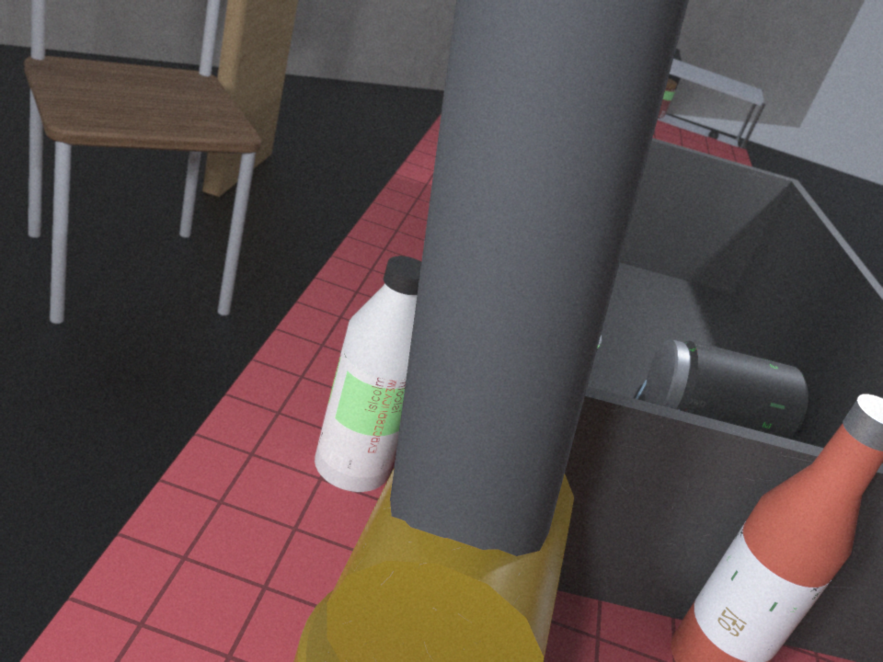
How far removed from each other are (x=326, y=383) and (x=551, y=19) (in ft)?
1.694

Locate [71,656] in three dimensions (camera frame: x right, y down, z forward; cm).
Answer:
(-20.9, 18.4, 48.5)

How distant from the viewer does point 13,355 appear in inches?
70.37

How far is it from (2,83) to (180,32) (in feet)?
2.577

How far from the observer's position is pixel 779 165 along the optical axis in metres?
4.655

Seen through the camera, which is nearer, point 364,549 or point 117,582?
point 364,549

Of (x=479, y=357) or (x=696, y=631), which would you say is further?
(x=696, y=631)

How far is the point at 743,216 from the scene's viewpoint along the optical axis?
1.091 m

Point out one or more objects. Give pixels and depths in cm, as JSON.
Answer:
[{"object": "bottle", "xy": [371, 384], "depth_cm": 60.0}]

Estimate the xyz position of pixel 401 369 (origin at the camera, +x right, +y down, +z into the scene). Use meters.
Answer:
(-0.028, 0.026, 0.595)

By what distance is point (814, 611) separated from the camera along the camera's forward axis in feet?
2.038

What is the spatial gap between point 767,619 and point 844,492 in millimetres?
101

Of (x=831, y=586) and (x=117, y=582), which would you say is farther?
(x=831, y=586)

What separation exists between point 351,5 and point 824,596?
3.522m

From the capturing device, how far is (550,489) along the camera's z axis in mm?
396

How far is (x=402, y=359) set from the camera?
590 mm

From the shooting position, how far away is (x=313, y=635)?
0.497 meters

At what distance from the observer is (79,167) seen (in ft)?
8.311
